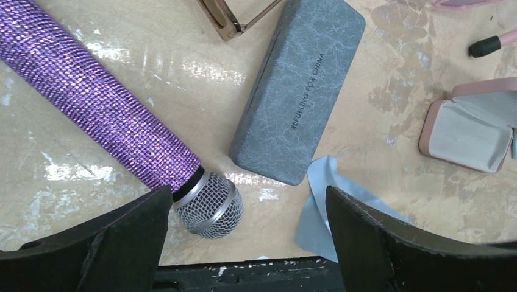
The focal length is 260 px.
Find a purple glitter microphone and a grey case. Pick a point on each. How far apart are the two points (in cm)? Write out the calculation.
Purple glitter microphone: at (42, 52), depth ≈ 15.0 cm
Grey case: at (320, 28), depth ≈ 20.9 cm
Difference across the image ≈ 17.9 cm
Depth difference = 20.9 - 15.0 = 5.9 cm
Straight-line distance = sqrt(difference across the image^2 + depth difference^2) = sqrt(17.9^2 + 5.9^2) = 18.8 cm
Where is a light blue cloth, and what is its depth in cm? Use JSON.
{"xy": [313, 239], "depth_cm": 28.8}
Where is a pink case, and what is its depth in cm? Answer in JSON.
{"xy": [470, 120], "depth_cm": 34.6}
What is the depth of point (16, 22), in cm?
14.6
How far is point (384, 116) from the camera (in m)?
0.29
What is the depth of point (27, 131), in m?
0.18
